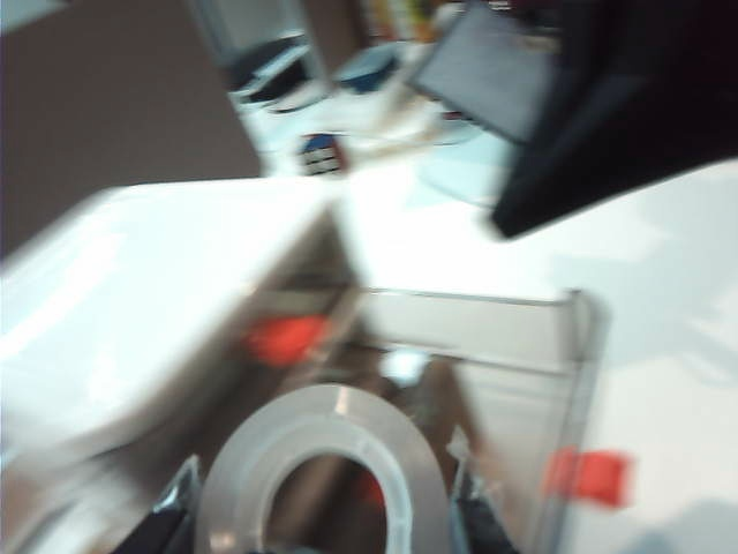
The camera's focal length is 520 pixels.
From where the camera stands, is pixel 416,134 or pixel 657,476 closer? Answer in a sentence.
The nearer to the camera, of pixel 416,134 and pixel 657,476, is pixel 657,476.
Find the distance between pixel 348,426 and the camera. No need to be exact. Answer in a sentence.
Along the camera's viewing axis, pixel 348,426 is 111 millimetres out.
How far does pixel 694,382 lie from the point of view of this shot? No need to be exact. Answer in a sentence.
The camera sees pixel 694,382 at a depth of 362 millimetres.
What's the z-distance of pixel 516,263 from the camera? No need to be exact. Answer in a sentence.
The camera is separated from pixel 516,263 by 520 millimetres.
